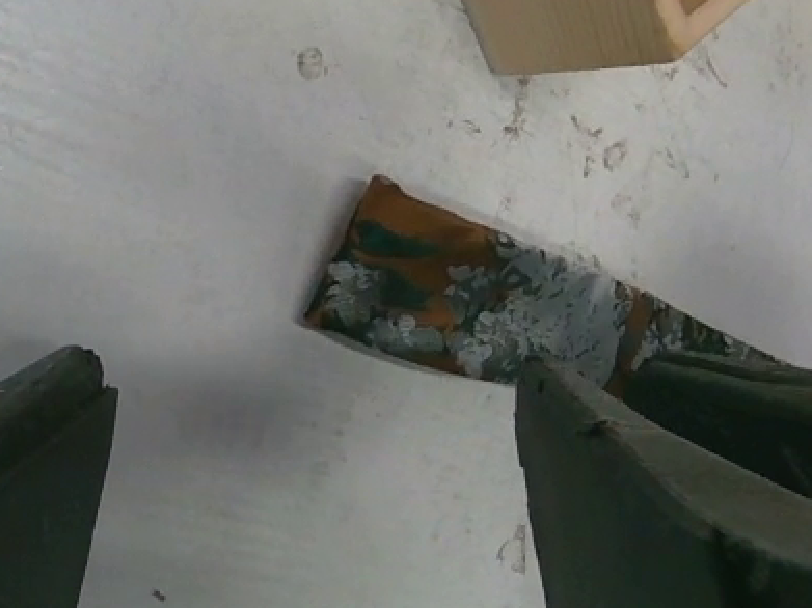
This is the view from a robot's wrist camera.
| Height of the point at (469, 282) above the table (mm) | 17 |
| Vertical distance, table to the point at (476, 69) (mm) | 0 |
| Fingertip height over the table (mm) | 44 |
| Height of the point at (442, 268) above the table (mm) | 16 |
